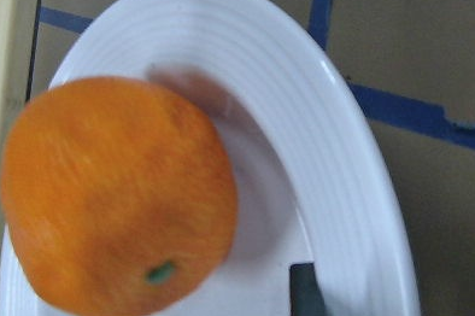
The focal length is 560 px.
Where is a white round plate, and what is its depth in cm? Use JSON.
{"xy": [204, 36], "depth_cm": 17.2}
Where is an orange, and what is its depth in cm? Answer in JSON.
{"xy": [118, 194], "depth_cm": 15.8}
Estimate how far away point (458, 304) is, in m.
0.161
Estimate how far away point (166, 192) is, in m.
0.165
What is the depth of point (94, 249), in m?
0.158
